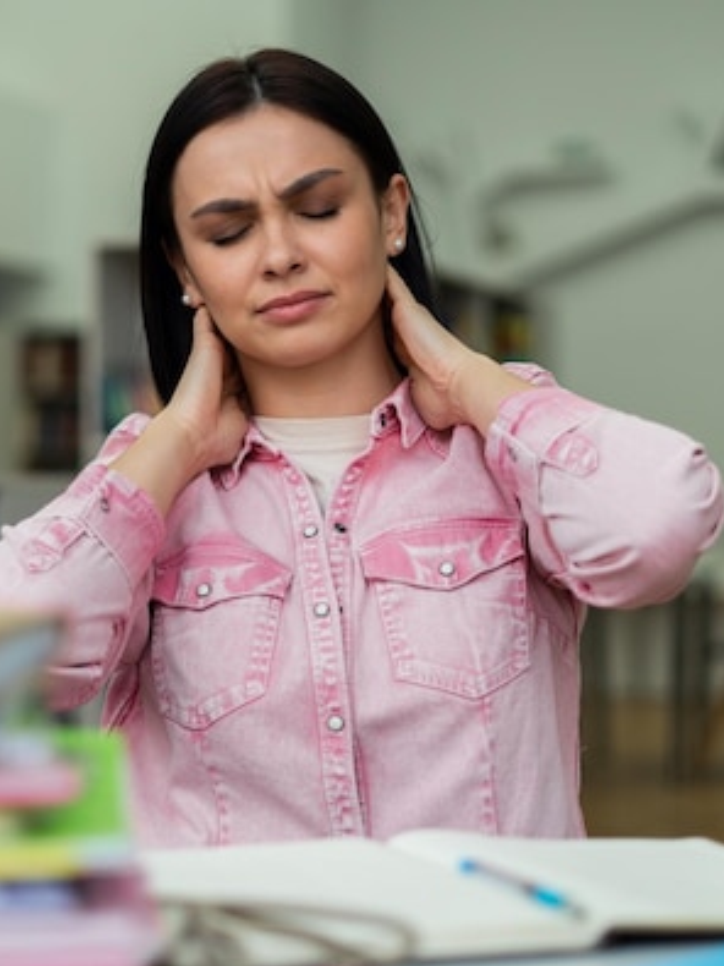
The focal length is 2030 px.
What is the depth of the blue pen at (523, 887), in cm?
101.5
